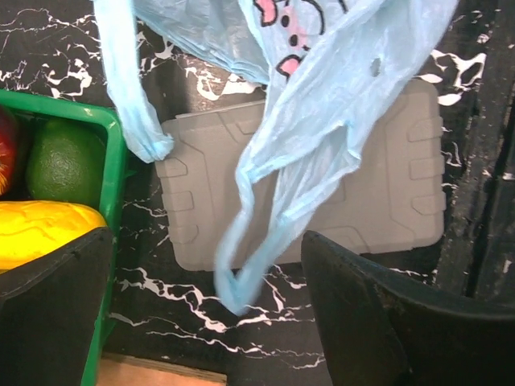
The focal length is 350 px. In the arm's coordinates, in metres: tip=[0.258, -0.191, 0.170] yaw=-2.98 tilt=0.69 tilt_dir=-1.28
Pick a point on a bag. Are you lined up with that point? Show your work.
Bag: pixel (335, 52)
Where the gripper would land if lowered vertically: (223, 192)
Error right in the image ≈ 0.064 m
Error up in the image ≈ 0.086 m
Image right, in the arm's axes = (cos(yaw), sin(yaw)) = (cos(-2.98), sin(-2.98)) = (-0.987, -0.161)
Image up, in the arm's axes = (-sin(yaw), cos(yaw)) = (0.161, -0.987)
Move = error right · image right + error up · image up = 0.064 · (-0.987, -0.161) + 0.086 · (0.161, -0.987) = (-0.049, -0.095) m
New position = tip + move = (0.258, -0.191) + (-0.049, -0.095) = (0.209, -0.286) m
Length of the move = √((-0.049)² + (-0.095)²) = 0.107 m
Lined up (within 0.02 m)? 0.107 ≥ 0.02, so no
